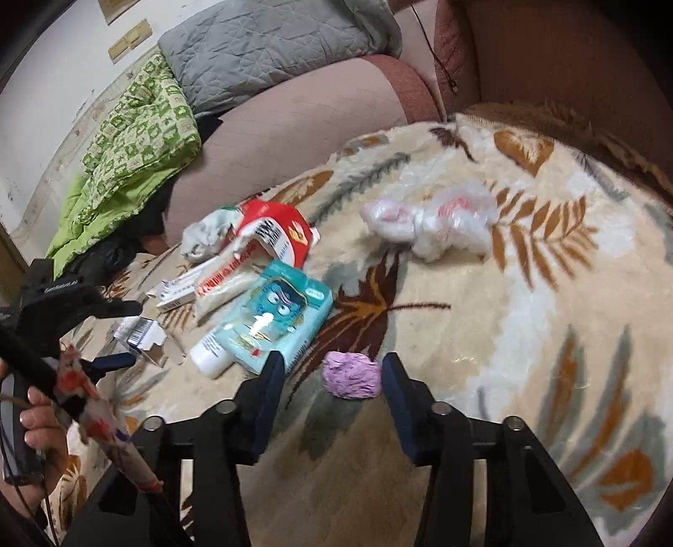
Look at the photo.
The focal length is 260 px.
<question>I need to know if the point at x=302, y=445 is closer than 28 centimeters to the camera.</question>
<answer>Yes.</answer>
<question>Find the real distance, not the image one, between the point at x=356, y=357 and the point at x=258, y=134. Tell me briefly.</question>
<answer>It's about 49.8 centimeters.</answer>
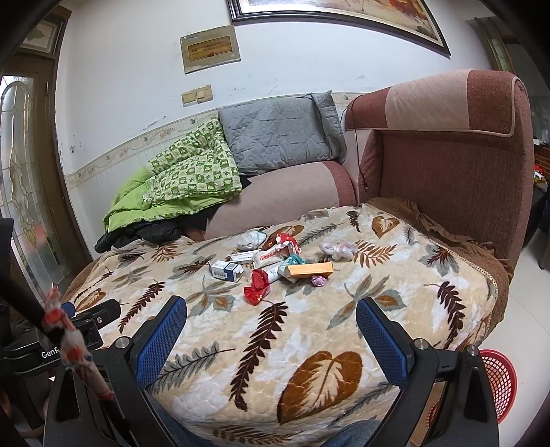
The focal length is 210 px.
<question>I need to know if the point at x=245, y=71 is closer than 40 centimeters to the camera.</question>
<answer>No.</answer>
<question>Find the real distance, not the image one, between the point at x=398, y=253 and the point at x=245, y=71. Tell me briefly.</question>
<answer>It's about 114.3 centimeters.</answer>
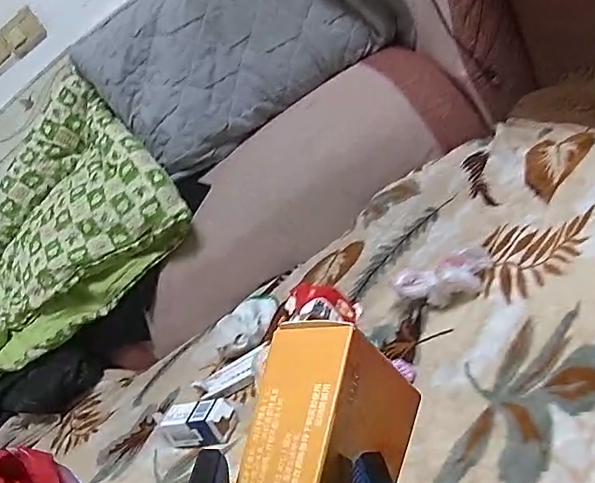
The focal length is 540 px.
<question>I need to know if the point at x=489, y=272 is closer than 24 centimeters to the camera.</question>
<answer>No.</answer>
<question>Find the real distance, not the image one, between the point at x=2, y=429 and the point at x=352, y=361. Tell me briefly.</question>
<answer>It's about 95.8 centimeters.</answer>
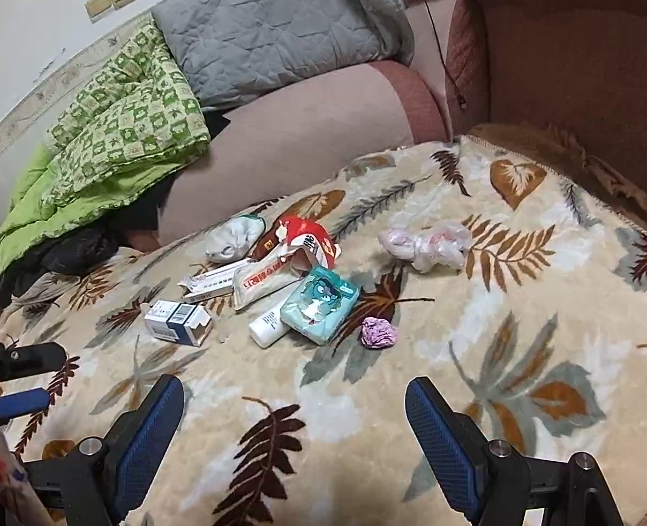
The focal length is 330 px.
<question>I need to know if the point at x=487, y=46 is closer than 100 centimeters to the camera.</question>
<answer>Yes.</answer>
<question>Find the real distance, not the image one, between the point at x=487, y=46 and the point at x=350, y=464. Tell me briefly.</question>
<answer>It's about 86.6 centimeters.</answer>
